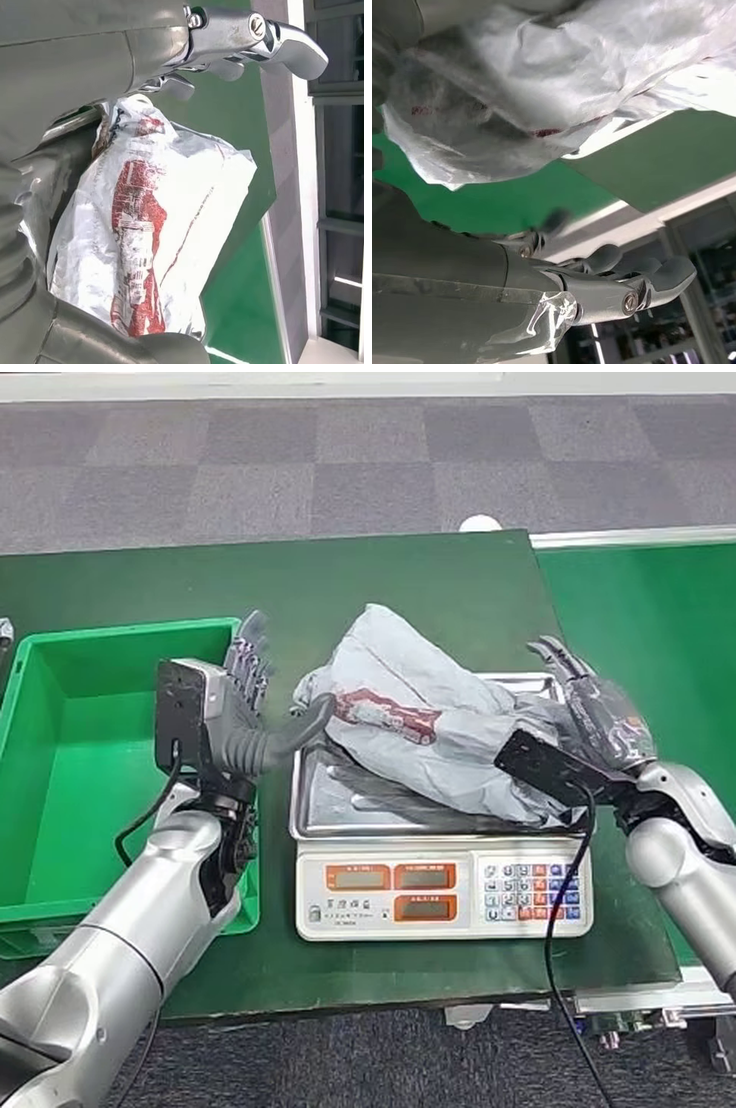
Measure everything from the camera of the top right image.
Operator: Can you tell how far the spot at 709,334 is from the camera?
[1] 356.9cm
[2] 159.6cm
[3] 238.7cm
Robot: 3
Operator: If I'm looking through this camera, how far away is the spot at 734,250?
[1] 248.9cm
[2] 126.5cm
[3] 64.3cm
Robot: 1
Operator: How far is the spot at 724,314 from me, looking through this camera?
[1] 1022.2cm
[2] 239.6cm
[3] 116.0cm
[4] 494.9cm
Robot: 2
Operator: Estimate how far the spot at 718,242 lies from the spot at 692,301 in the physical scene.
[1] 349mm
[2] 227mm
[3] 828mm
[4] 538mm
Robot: 4
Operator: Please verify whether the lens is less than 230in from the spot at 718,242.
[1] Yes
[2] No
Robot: 1
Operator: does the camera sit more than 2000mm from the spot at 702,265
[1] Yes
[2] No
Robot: 1
